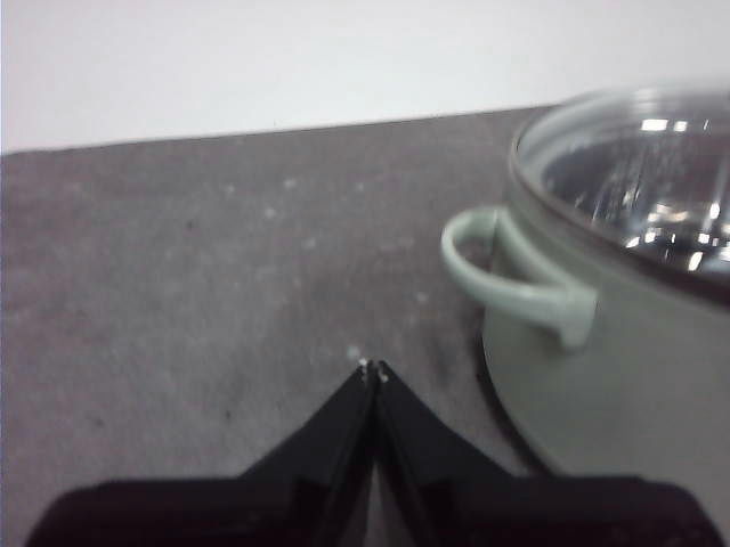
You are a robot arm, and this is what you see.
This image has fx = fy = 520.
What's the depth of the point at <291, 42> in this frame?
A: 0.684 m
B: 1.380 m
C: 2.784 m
A
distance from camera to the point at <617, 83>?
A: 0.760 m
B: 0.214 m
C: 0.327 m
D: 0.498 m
A
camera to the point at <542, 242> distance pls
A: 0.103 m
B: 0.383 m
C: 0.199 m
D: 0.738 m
C
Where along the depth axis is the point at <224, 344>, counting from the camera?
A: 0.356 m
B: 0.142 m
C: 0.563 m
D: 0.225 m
A
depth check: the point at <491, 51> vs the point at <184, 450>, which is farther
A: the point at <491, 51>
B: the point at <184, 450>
A
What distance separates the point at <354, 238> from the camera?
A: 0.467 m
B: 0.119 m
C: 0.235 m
A
